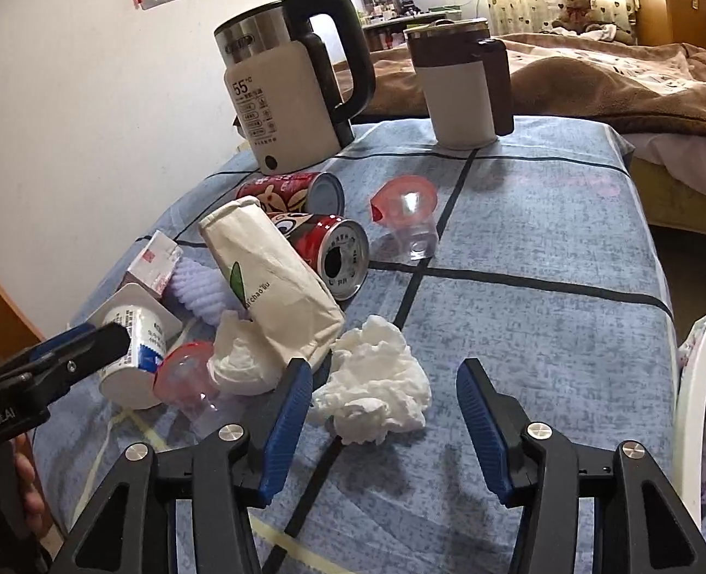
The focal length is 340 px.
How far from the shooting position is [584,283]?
0.155 metres

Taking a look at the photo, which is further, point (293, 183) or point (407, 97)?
point (407, 97)

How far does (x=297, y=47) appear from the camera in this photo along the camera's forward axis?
1.030 ft

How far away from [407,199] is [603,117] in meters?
0.548

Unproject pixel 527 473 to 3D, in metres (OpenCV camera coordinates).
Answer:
(0.040, 0.044, 0.062)

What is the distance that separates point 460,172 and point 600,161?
14.1cm

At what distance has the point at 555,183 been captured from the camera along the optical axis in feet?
0.752

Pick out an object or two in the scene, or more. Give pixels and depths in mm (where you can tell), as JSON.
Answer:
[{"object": "blue tablecloth", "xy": [521, 310], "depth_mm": 161}, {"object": "kettle", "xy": [292, 92], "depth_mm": 343}, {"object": "brown blanket", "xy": [657, 81]}, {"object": "crumpled white tissue", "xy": [374, 387], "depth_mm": 123}, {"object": "brown-and-white mug", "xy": [461, 81], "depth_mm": 264}, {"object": "cream paper bag", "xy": [270, 272], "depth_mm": 148}]

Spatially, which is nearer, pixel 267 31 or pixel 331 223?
pixel 331 223

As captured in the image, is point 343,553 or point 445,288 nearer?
point 343,553

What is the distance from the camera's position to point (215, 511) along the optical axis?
52 millimetres

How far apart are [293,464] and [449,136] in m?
0.326

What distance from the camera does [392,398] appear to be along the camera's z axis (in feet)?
0.394

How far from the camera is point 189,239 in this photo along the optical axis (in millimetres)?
355

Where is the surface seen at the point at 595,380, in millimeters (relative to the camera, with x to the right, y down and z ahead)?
(109, 43, 119)

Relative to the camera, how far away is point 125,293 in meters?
0.198

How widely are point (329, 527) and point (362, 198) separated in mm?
252

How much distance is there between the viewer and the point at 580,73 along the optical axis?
0.457m
